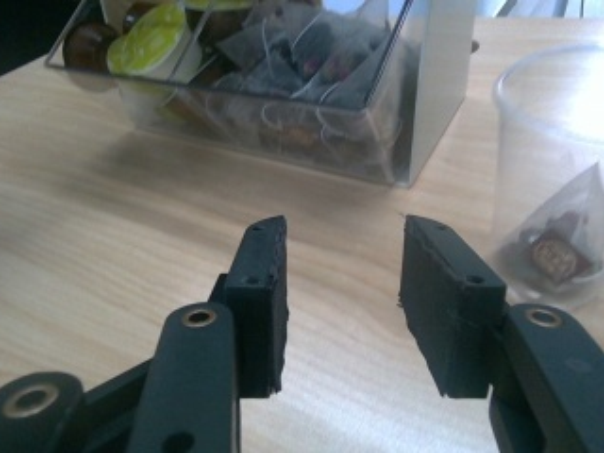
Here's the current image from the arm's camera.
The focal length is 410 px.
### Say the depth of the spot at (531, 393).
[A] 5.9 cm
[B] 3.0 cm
A

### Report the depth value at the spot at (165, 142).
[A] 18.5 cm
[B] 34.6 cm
B

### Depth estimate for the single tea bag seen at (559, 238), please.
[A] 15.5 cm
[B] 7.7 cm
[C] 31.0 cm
A

